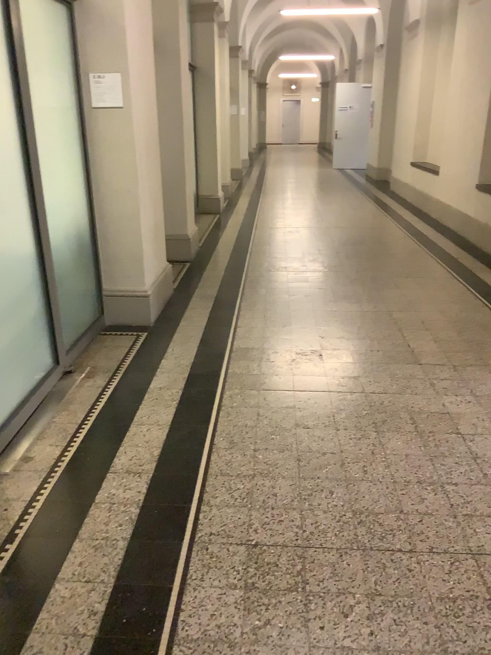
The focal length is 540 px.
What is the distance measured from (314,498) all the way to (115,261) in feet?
8.07

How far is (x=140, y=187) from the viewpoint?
12.6 feet

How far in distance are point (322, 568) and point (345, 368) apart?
164 cm

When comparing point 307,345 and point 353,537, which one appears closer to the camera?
point 353,537

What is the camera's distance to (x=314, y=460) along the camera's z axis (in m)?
2.47

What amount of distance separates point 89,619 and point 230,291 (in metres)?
3.34

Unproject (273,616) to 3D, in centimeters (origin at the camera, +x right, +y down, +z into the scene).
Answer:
(9, 92, 170)

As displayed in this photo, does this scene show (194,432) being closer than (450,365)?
Yes

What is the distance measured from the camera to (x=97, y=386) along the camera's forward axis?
314cm

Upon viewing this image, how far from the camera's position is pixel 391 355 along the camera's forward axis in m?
3.56

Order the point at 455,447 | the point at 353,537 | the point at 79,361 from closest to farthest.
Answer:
1. the point at 353,537
2. the point at 455,447
3. the point at 79,361

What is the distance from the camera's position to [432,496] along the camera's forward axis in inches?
87.8

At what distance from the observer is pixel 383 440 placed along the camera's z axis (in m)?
2.63

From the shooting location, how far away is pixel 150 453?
253 centimetres

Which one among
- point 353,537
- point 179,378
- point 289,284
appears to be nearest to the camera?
point 353,537

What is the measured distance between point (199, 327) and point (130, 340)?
0.52 metres

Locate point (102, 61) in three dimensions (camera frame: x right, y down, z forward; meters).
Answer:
(-0.93, -1.69, 3.55)

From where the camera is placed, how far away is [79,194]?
3.57 metres

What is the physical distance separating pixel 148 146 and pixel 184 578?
2945 millimetres

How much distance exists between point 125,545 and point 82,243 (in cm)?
222

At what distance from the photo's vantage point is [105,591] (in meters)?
1.78

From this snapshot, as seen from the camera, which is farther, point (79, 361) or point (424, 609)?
point (79, 361)

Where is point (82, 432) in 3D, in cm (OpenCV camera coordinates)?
(-80, 55, 268)
